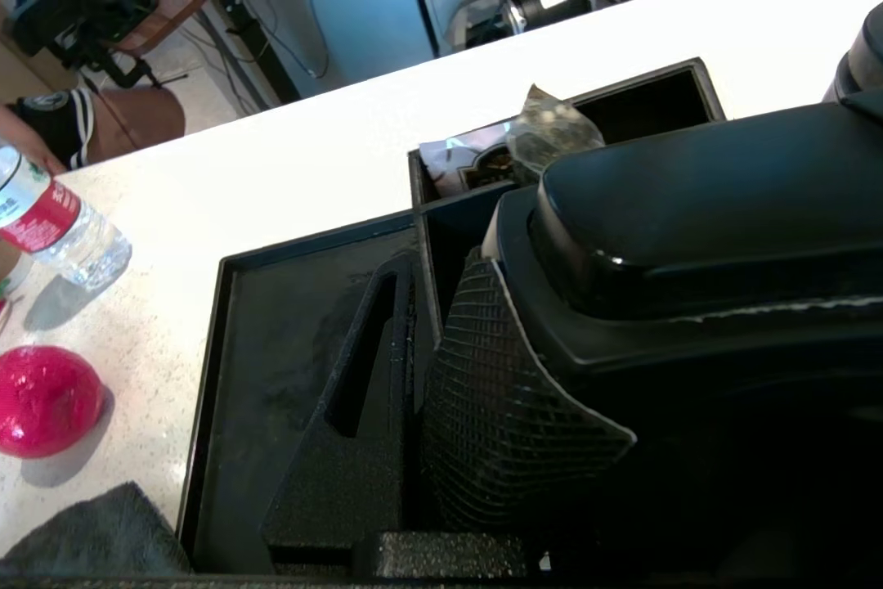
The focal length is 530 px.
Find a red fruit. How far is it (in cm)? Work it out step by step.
Pixel: (36, 402)
Endpoints: (14, 455), (60, 348)
Span in pixels = sqrt((60 - 14)**2 + (455 - 348)**2) = 116 px
Actual span ~ 7.7 cm
Depth = focal length * actual span / span in pixels = 530 * 7.7 / 116 = 35.2 cm
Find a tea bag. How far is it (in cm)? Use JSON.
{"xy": [552, 132], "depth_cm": 26.0}
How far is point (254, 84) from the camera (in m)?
1.443
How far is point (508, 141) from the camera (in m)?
0.256
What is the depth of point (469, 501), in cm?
7.5
